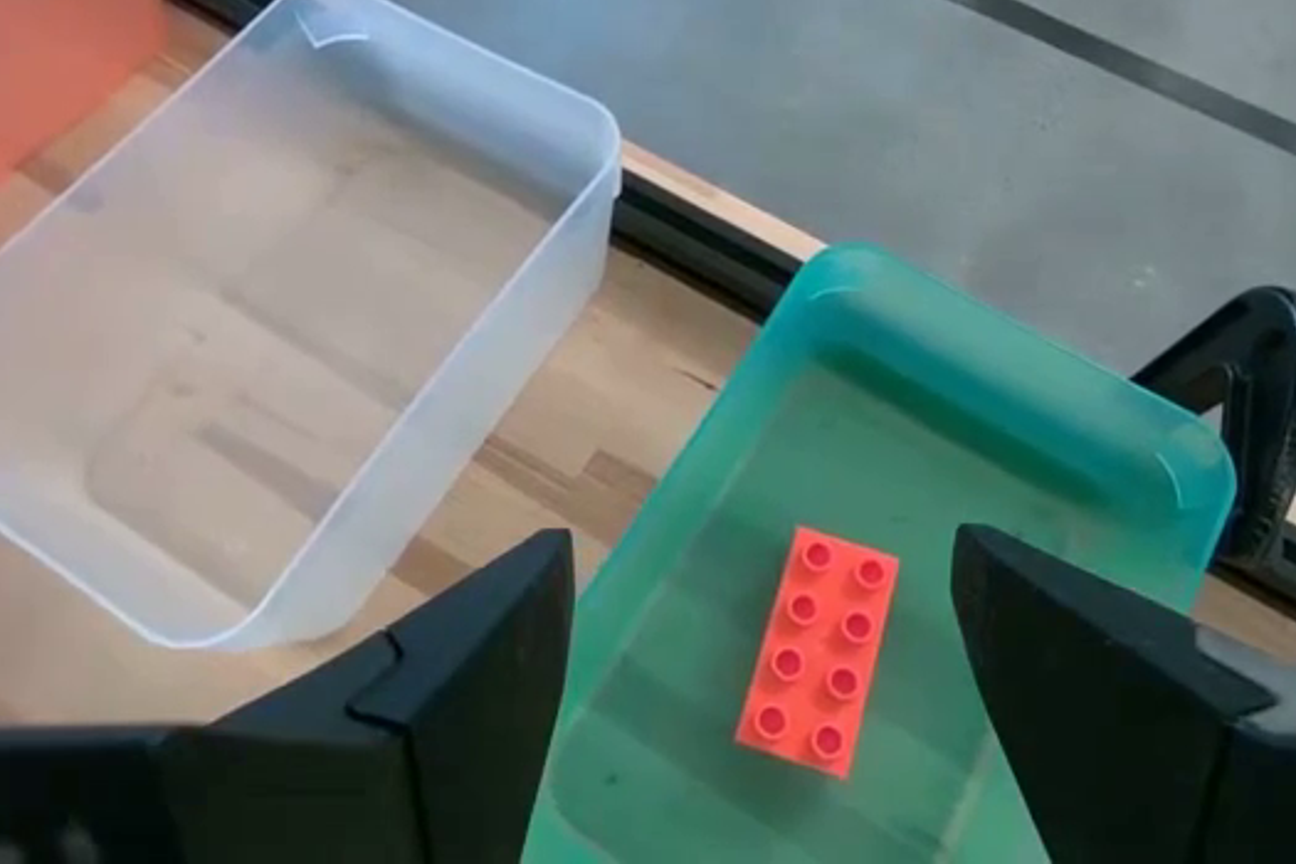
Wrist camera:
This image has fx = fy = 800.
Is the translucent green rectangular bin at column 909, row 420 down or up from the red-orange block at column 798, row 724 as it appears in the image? up
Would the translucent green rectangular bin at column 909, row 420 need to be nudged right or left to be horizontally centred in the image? left
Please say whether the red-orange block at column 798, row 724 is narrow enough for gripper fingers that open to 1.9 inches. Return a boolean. True
